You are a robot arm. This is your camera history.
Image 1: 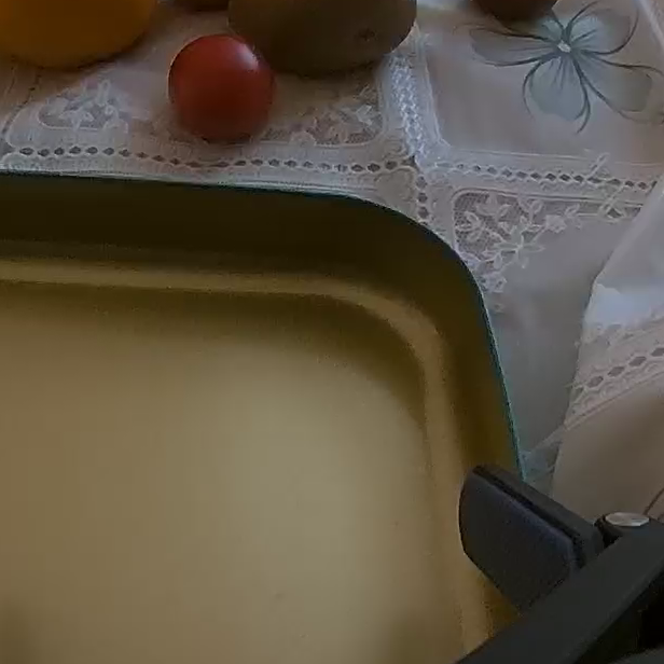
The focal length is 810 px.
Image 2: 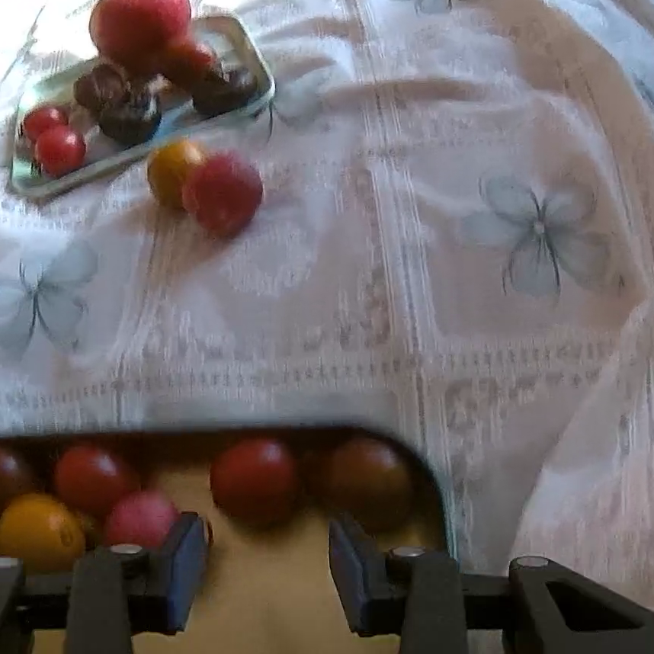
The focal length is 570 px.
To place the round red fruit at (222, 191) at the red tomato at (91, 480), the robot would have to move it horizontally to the left in the image.
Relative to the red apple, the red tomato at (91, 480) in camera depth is closer.
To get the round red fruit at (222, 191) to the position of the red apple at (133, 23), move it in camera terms 70 millimeters left, 152 millimeters up and 56 millimeters forward.
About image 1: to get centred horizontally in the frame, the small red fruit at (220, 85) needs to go right.
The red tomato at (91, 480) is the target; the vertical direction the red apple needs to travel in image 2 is down.
